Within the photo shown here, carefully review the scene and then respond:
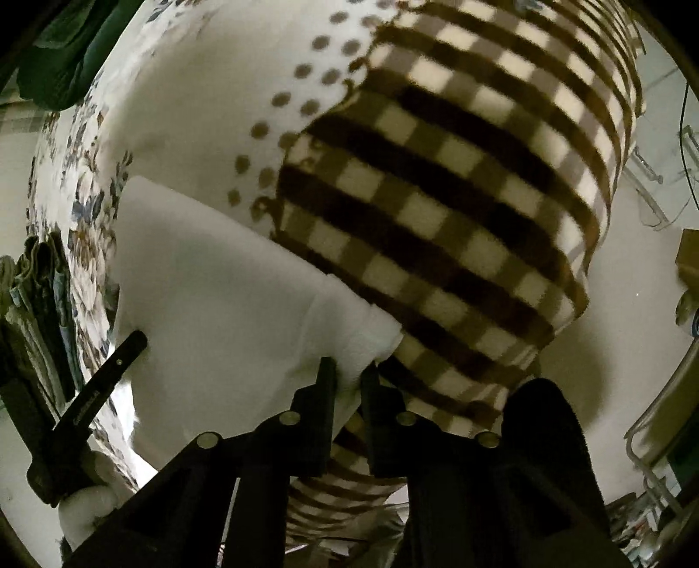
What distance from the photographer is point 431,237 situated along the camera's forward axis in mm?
115

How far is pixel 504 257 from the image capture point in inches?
4.21

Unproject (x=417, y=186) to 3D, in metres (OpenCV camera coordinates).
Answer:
(0.031, -0.048, 0.111)

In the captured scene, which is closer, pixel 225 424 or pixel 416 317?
pixel 416 317

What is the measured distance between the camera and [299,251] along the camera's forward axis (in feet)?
0.448

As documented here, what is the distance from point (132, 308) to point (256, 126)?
164 mm

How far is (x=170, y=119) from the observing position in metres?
0.144

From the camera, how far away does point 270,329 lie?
0.138m

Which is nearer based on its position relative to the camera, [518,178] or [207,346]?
[518,178]

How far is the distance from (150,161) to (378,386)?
0.237m

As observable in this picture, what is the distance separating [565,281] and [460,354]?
6.8 cm

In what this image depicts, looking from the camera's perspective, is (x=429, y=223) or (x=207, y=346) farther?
(x=207, y=346)

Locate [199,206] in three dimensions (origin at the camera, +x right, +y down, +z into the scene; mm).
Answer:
(-88, -52, 135)

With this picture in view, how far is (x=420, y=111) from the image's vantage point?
100mm

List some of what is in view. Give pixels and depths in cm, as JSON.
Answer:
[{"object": "blanket", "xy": [437, 197], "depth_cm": 10.9}, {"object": "pants", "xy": [227, 297], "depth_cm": 13.9}]

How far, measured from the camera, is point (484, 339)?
0.120 meters

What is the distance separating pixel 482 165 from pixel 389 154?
43 mm

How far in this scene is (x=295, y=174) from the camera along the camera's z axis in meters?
0.127
